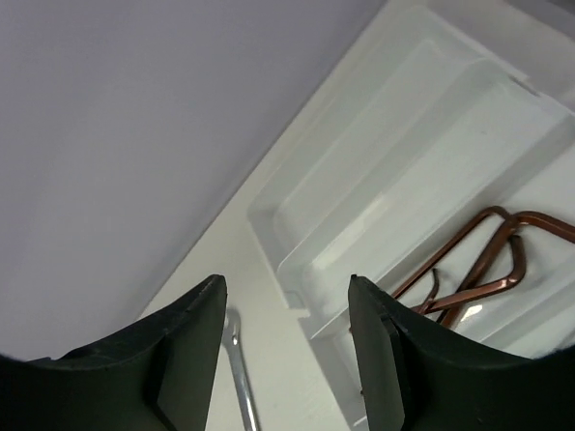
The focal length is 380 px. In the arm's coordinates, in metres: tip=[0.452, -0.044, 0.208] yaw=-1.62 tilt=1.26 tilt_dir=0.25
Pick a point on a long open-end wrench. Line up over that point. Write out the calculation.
Long open-end wrench: pixel (243, 390)
Going straight down, the gripper lands at: (469, 312)
Error right in the picture ≈ -0.267 m
Error up in the picture ≈ -0.075 m
Picture right, in the arm's axes = (cos(yaw), sin(yaw)) = (cos(-1.62), sin(-1.62)) = (-0.049, -0.999)
Picture up, in the arm's axes = (-sin(yaw), cos(yaw)) = (0.999, -0.049)
Move = error right × picture right + error up × picture up = -0.267 × (-0.049, -0.999) + (-0.075) × (0.999, -0.049) = (-0.062, 0.270) m
Target = tip + move = (0.452, -0.044) + (-0.062, 0.270) = (0.390, 0.226) m
Distance to move = √((-0.062)² + 0.270²) = 0.277 m
Lined up to begin with (within 0.02 m)? 0.277 ≥ 0.02, so no
